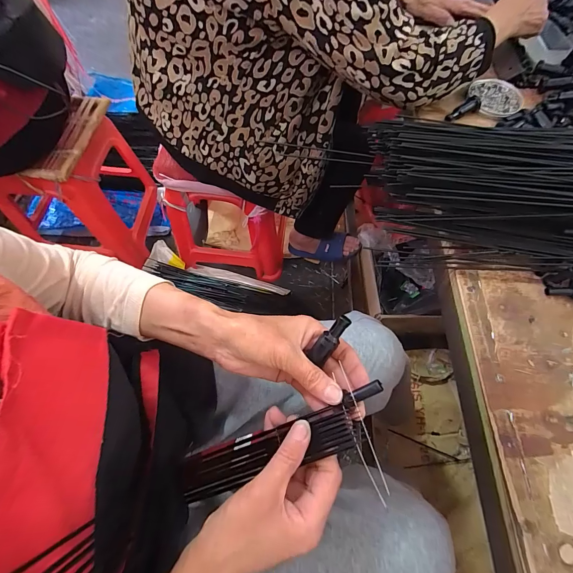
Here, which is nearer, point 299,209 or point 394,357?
point 394,357

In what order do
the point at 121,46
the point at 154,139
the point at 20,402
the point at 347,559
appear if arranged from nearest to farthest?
the point at 20,402, the point at 347,559, the point at 154,139, the point at 121,46

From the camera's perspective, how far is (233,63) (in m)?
0.525

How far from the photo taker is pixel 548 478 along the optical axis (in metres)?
0.302

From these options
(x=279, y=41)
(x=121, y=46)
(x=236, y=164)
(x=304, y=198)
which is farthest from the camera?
(x=121, y=46)

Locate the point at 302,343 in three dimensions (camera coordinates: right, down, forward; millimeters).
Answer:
(15, 51, 295)

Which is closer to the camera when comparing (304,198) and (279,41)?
(279,41)

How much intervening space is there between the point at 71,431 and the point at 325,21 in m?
0.544

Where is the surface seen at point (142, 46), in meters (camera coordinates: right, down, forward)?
(-0.255, -0.427, 0.538)

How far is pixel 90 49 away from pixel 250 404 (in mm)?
2281

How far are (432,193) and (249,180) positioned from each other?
0.384 metres

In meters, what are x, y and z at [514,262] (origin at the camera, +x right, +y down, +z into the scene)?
(0.289, -0.033, 0.392)

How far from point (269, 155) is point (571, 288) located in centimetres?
53.9

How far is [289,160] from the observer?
0.664m

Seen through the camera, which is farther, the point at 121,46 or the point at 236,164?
the point at 121,46

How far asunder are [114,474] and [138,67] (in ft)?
2.217

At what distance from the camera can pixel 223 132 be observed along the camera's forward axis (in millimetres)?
617

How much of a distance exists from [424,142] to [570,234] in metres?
0.279

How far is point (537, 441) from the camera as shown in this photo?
315 millimetres

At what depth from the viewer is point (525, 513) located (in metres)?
0.290

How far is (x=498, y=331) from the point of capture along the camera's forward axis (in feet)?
1.184

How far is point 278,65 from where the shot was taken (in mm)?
534

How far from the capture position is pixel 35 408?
0.650 ft
